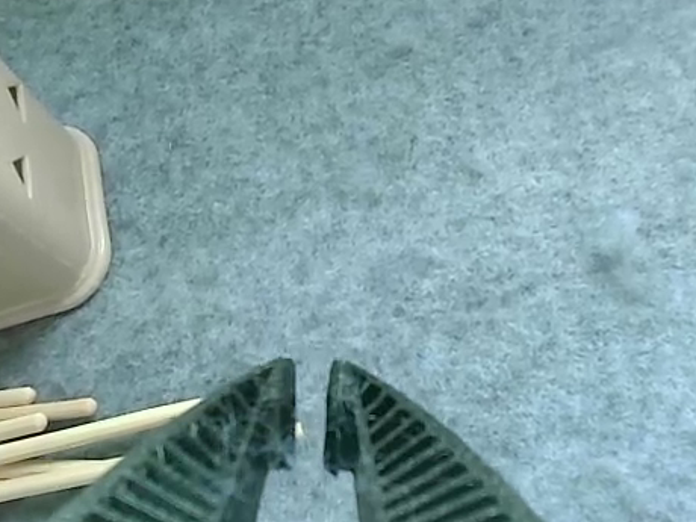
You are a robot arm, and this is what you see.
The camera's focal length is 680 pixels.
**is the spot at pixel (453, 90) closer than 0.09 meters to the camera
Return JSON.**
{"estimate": false}

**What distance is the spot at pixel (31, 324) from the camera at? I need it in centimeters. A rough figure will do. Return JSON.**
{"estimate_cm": 23}

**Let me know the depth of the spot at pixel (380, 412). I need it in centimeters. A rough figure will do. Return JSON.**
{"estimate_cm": 12}

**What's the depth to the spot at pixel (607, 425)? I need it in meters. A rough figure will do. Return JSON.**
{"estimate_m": 0.18}

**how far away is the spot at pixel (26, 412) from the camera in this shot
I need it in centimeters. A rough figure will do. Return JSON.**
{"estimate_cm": 21}

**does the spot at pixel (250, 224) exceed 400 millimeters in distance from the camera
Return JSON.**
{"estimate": false}

